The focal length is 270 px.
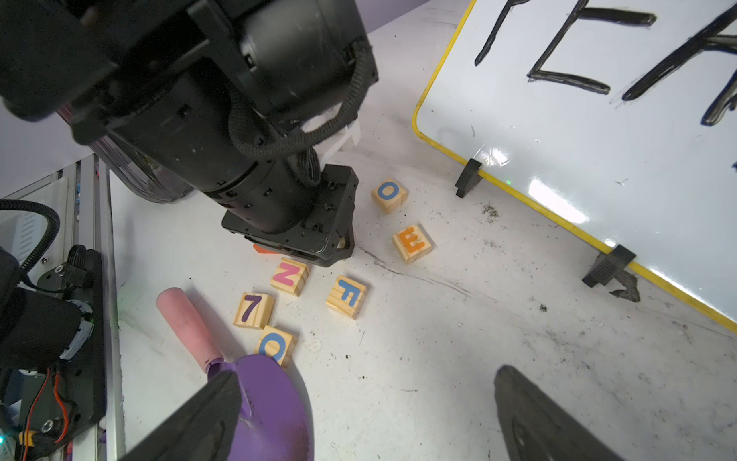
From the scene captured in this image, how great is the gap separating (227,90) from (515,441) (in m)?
0.169

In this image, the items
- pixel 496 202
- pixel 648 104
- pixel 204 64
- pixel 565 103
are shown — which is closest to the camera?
pixel 204 64

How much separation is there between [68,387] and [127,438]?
8.3 cm

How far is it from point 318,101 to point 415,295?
194 mm

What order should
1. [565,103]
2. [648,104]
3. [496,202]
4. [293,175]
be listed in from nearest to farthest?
1. [293,175]
2. [648,104]
3. [565,103]
4. [496,202]

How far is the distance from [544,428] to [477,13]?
1.167 feet

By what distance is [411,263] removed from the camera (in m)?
0.277

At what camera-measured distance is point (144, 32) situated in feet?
0.291

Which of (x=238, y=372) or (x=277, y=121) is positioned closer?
(x=277, y=121)

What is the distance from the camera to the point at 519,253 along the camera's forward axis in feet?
0.877

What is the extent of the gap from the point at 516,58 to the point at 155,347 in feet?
1.489

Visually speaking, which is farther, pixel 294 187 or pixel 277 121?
pixel 294 187

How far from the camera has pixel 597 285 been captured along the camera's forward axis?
24.4cm

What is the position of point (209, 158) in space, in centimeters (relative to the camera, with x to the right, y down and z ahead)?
(-7.6, -3.2, 12.6)

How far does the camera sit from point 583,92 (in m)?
0.240

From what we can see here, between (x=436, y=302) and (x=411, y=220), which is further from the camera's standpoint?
(x=411, y=220)

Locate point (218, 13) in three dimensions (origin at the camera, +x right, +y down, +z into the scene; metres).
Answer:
(-0.052, -0.070, 0.092)

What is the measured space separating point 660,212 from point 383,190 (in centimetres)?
23.0

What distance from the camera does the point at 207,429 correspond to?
78 millimetres

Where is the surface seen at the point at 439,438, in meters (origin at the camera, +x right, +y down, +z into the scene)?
(0.053, 0.146, 0.206)

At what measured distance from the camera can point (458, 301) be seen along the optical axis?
253 millimetres

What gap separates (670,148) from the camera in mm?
208

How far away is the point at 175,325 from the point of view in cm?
25.0
